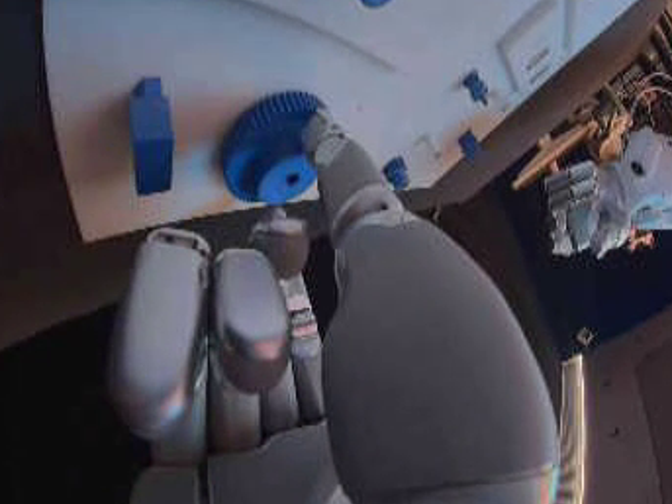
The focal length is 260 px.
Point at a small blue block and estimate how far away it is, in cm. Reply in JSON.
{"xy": [149, 132], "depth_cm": 6.0}
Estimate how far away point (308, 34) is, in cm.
8.4
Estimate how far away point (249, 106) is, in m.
0.101
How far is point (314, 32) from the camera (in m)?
0.084
